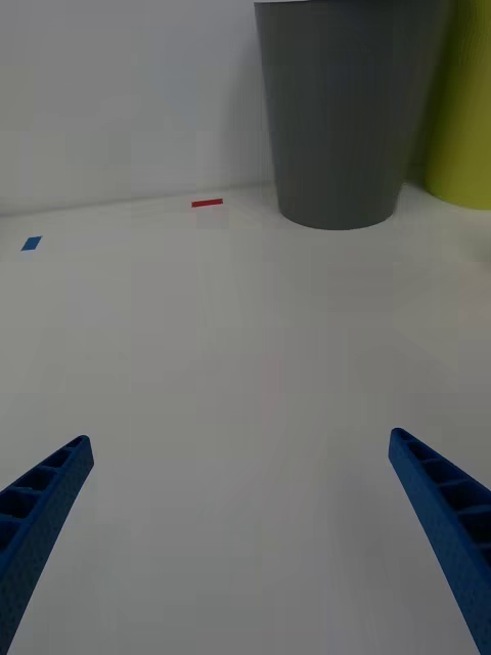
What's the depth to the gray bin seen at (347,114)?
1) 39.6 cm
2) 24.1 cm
1
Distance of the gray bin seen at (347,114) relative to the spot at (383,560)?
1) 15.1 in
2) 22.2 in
1
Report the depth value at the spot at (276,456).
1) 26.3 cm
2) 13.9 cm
1
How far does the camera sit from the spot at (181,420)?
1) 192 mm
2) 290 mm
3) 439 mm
2
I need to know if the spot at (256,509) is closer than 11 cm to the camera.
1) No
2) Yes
1
